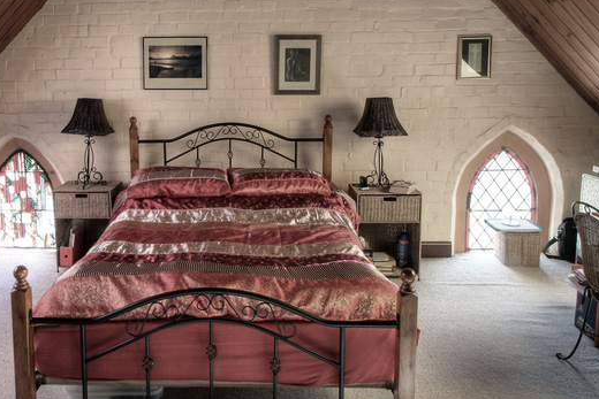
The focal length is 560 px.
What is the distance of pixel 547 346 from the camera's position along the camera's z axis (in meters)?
3.82

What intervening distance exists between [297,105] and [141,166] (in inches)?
61.4

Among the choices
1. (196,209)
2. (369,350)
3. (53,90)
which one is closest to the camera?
(369,350)

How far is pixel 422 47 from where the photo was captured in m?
5.05

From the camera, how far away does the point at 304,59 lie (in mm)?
4954

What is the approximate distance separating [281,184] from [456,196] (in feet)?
6.22

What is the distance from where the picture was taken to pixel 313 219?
12.8 ft

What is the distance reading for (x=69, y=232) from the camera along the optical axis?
4801mm

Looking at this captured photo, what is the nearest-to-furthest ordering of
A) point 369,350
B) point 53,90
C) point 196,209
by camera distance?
1. point 369,350
2. point 196,209
3. point 53,90

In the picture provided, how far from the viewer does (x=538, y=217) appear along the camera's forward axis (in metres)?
5.60

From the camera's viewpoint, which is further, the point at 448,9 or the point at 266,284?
the point at 448,9

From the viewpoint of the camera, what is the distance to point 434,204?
5.38 meters

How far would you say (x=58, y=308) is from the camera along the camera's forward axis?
2546 mm

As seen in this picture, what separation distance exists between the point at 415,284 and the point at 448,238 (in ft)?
3.10

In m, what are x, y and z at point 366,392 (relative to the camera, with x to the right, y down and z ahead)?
(0.35, 1.05, 3.23)

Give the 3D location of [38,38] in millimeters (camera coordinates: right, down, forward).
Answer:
(-2367, -1459, 4696)

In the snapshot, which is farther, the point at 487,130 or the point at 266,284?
the point at 487,130

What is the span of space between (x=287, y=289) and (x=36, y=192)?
3514 millimetres

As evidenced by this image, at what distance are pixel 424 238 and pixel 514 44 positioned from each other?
1.92 m

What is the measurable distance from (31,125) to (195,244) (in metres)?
2.63

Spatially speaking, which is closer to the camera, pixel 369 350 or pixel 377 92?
pixel 369 350

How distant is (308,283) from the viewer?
2766 millimetres

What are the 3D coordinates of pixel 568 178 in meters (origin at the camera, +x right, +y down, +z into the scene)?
(2.39, -0.21, 5.38)
